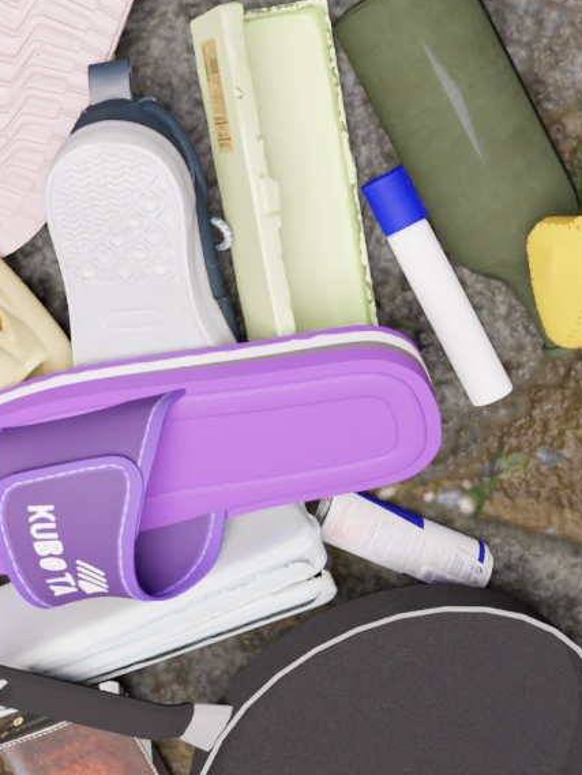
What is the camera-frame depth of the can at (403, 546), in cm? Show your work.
Edges: (316, 509), (490, 578)
True size parallel to the image plane ≈ 10.2 cm
Size in pixels = √((490 - 316)² + (578 - 509)²) = 187 px
Focal length ≈ 1250 px
Distance = focal length × true size / size in pixels = 1250 × 10.2 / 187 = 68.2 cm
